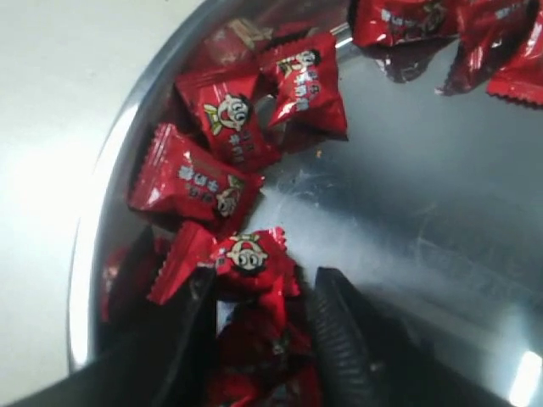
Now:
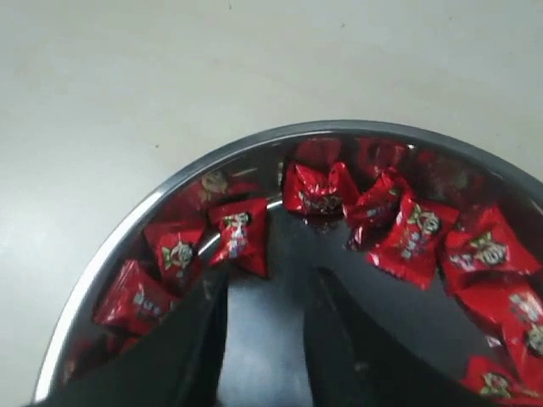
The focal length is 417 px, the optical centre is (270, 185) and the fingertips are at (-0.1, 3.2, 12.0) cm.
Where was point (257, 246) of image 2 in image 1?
[334, 91]
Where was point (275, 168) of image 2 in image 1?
out of view
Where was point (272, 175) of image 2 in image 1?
out of view
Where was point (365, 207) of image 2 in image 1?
[491, 6]
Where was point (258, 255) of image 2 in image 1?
[336, 104]
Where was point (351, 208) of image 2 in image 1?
[471, 10]
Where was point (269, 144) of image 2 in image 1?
out of view
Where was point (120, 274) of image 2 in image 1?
[155, 143]
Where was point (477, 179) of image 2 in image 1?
out of view
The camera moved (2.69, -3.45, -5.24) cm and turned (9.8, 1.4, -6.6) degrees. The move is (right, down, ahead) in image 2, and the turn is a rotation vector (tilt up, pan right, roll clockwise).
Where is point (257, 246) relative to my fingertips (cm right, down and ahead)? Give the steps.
Same point in image 1: (334, 91)
Lens distortion: small
With the camera's turn undone = (334, 91) rotated by (-9.8, -1.4, 6.6) degrees = (328, 171)
Parallax in y = 171 - 246 = -75 px
Pixels from centre = 171 - 185 = -14 px
Depth = (focal length * move down - pixels from centre * move ahead) / parallax = (417 * (-3.45) - (-14) * (-5.24)) / (-75) = (-1438.65 - 73.36) / (-75) = -1512.01 / (-75) = 20.2 cm
Right of the camera = (x - centre x) * depth / focal length = (257 - 270) * 20.2 / 417 = -0.6 cm
Down from the camera = (y - centre y) * depth / focal length = (246 - 185) * 20.2 / 417 = 3.0 cm
Offset = (right, down, depth) - fingertips = (-0.6, 3.0, 20.2) - (-0.1, 3.2, 12.0) = (-0.5, -0.2, 8.2) cm
Would closing now pinch that exact spot? no
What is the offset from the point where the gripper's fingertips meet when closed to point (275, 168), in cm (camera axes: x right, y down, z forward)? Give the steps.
Same point in image 1: out of view, so can't triangulate
Estimated depth ≈ 21.3 cm
Right of the camera = (x - centre x) * depth / focal length = (275 - 270) * 21.3 / 417 = 0.3 cm
Down from the camera = (y - centre y) * depth / focal length = (168 - 185) * 21.3 / 417 = -0.9 cm
Offset = (right, down, depth) - fingertips = (0.3, -0.9, 21.3) - (-0.1, 3.2, 12.0) = (0.4, -4.1, 9.3) cm
Would closing now pinch that exact spot? no
